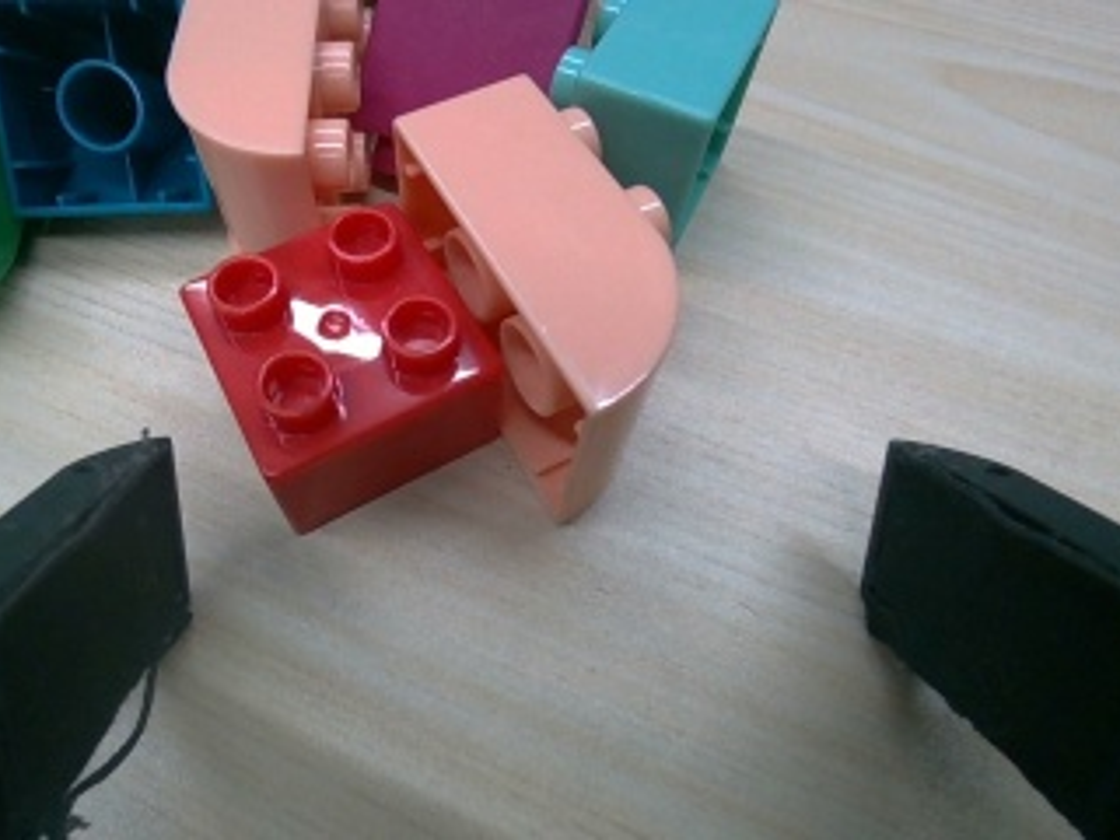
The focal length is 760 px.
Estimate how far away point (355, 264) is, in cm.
9.4
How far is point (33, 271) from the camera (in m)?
0.125
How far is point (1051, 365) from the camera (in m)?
0.115
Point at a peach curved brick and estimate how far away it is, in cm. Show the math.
Location: (561, 267)
Edges: (484, 318), (667, 237)
Span in the image = sqrt((667 - 484)**2 + (318 - 237)**2) = 200 px
Real span ~ 2.3 cm
Distance from the camera = focal length * real span / span in the image = 760 * 2.3 / 200 = 8.7 cm
